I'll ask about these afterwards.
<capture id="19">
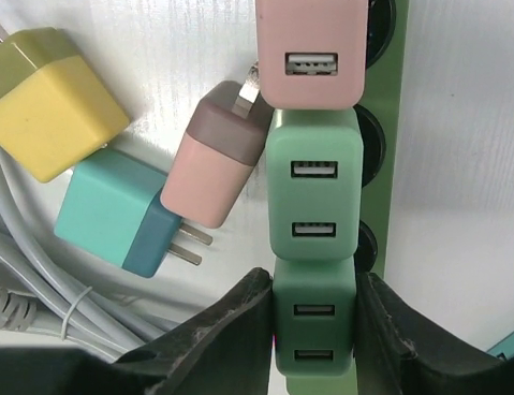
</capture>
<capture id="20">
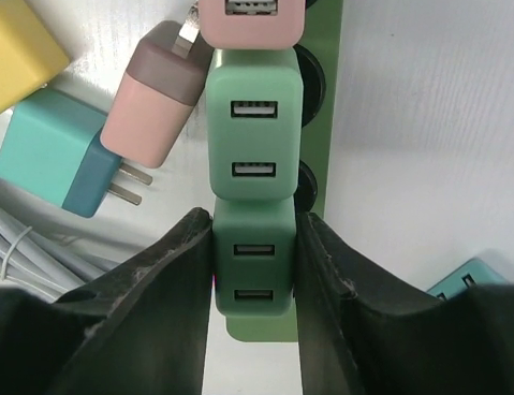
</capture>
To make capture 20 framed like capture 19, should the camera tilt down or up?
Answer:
up
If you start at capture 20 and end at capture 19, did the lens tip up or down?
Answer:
up
